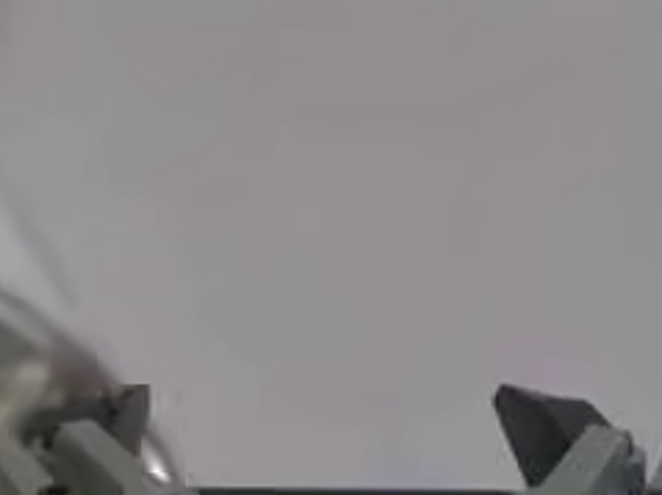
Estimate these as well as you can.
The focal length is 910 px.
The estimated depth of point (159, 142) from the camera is 68.9 centimetres.
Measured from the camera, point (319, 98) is 58.3 centimetres away.
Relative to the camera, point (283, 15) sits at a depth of 60.0 centimetres.
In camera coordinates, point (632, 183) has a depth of 45.4 centimetres.
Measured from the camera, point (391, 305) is 55.3 centimetres away.
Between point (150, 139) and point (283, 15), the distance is 16.2 centimetres.
